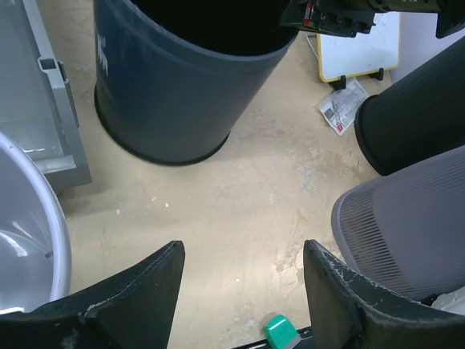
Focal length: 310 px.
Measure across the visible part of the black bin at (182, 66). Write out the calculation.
Physical span ≈ 22.5 cm
Opposite edges: (97, 82), (264, 82)
Span in pixels = 264 - 97 = 167 px
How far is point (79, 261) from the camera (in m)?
0.422
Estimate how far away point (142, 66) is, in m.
0.329
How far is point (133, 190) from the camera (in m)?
0.481
